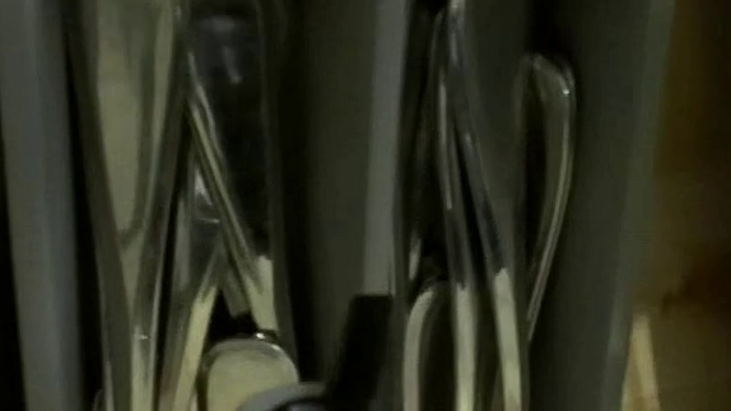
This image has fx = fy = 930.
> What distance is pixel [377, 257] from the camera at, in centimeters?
Pixel [377, 257] sits about 18.7 cm away.
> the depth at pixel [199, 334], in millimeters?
The depth is 208 mm.
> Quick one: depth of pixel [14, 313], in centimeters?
It's 19.0 cm away.
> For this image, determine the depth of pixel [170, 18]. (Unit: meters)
Looks like 0.187 m.
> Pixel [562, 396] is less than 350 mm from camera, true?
Yep.
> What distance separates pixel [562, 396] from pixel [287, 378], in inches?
roughly 2.7 in
